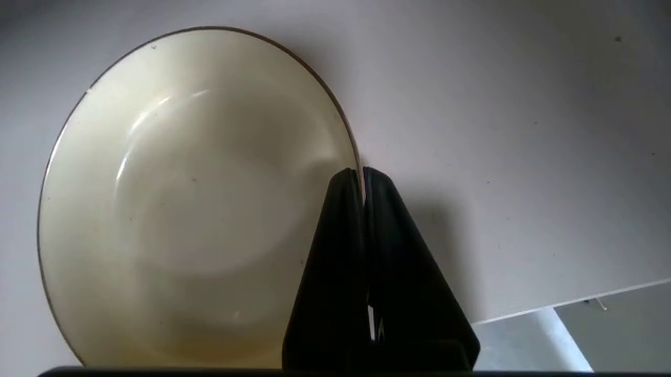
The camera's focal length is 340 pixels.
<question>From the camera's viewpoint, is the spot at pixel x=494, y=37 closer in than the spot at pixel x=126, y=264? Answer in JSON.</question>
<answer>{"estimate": true}</answer>
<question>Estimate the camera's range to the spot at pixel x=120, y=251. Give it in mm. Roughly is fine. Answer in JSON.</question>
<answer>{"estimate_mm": 175}</answer>
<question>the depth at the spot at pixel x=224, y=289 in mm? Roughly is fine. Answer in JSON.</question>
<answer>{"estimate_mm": 166}</answer>
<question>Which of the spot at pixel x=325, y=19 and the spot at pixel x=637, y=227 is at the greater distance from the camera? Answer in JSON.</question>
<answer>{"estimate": "spot at pixel x=325, y=19"}</answer>
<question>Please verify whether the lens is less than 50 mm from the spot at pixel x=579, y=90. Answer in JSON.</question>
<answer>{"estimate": false}</answer>
